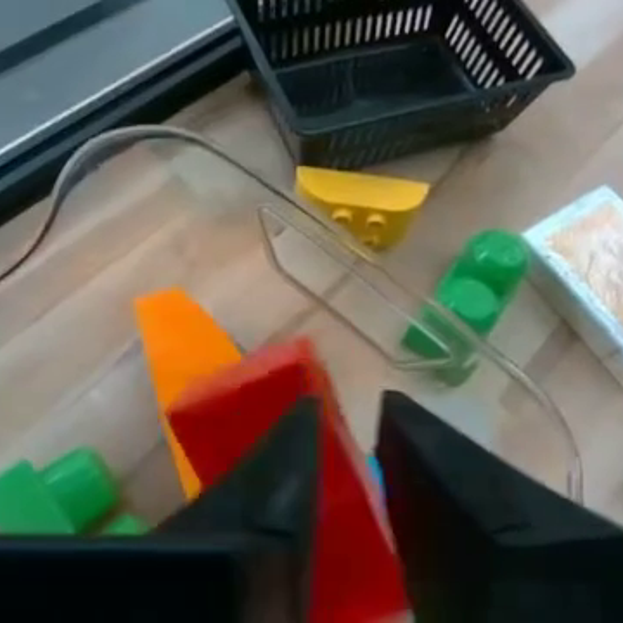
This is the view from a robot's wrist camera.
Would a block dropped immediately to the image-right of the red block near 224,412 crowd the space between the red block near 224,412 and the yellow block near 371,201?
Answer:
Yes
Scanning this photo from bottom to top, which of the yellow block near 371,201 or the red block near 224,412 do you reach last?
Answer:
The yellow block
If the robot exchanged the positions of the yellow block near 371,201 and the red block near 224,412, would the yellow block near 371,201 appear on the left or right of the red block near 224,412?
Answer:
Left
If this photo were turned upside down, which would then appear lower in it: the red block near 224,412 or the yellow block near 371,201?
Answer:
The yellow block
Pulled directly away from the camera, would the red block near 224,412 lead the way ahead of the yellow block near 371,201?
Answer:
No
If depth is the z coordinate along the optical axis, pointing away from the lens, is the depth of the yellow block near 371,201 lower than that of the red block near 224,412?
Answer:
No
